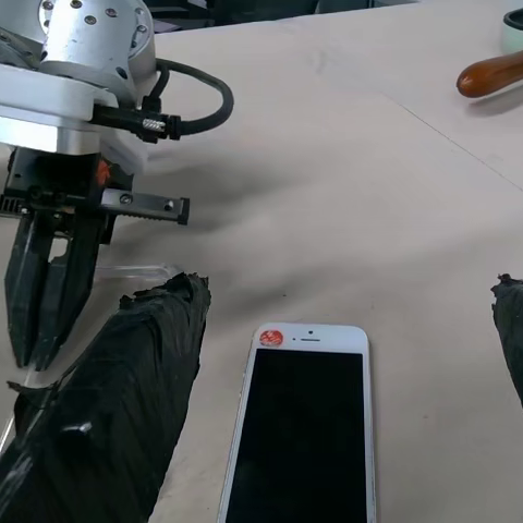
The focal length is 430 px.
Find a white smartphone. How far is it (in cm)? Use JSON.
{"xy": [303, 430], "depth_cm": 17.2}
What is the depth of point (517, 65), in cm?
37.6
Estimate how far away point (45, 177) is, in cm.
18.2
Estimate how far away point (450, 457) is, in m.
0.159
